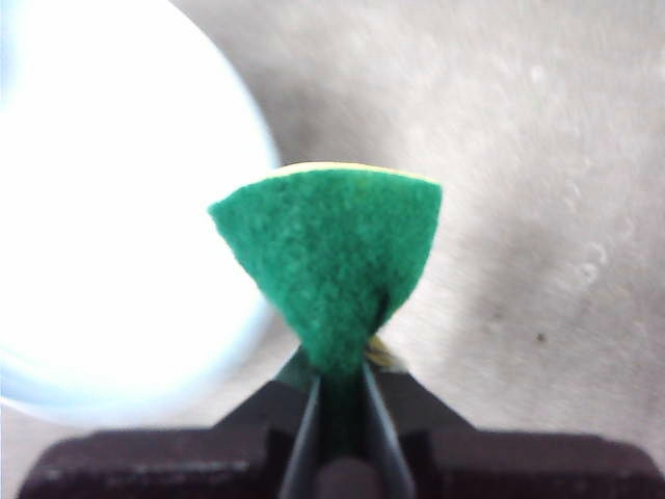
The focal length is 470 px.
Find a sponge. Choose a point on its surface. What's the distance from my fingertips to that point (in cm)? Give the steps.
Where the fingertips would meet: pixel (340, 338), depth ≈ 13.4 cm
Sponge: pixel (330, 238), depth ≈ 10.5 cm
Forward = object depth − fingertip depth = 10.5 − 13.4 = -2.9 cm
Right of the fingertips ≈ -0.2 cm
Down from the fingertips ≈ -2.8 cm
Total distance = √(forward² + right² + down²) = √((-2.9)² + (-0.2)² + (-2.8)²) = 4.0 cm
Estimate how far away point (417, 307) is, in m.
0.264
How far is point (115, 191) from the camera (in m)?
0.243
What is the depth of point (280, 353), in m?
0.264
